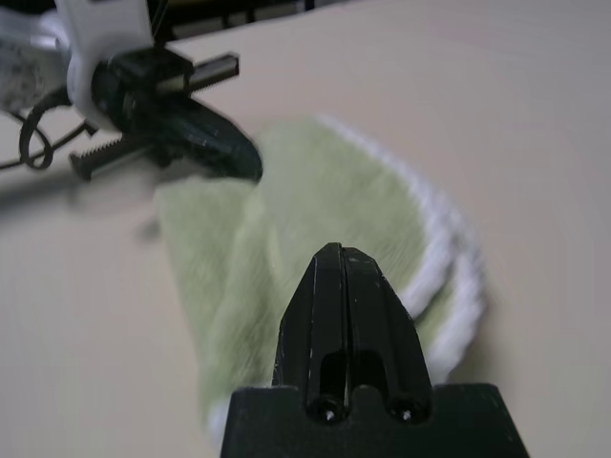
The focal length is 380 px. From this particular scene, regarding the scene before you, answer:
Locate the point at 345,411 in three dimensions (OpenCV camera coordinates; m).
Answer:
(0.008, 0.031, 0.065)

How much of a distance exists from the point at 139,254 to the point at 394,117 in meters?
0.21

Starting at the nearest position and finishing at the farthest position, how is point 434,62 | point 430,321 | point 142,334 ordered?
point 430,321, point 142,334, point 434,62

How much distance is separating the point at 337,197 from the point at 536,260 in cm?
10.2

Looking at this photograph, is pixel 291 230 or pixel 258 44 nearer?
pixel 291 230

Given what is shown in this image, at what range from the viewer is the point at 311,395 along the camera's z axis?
0.232 ft

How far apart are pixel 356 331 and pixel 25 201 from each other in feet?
0.86

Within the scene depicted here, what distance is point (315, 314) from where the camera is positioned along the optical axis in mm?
91

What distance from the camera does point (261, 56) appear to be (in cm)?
40.7

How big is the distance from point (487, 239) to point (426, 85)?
19.1 centimetres

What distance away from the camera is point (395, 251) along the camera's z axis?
0.462 ft

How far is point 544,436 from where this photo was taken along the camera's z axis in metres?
0.12

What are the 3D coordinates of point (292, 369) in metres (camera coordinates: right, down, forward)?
(-0.002, 0.029, 0.078)

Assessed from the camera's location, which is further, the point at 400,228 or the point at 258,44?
the point at 258,44

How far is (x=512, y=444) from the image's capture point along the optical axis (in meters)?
0.06

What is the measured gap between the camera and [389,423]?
0.06 meters

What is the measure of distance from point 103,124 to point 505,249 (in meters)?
0.24

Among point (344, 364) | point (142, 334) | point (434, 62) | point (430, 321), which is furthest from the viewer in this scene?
point (434, 62)

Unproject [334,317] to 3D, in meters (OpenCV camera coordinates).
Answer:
(0.008, 0.021, 0.090)

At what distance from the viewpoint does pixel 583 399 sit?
132mm

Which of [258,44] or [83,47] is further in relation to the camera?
[258,44]

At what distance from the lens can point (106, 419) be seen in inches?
5.67

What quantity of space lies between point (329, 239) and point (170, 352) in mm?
85
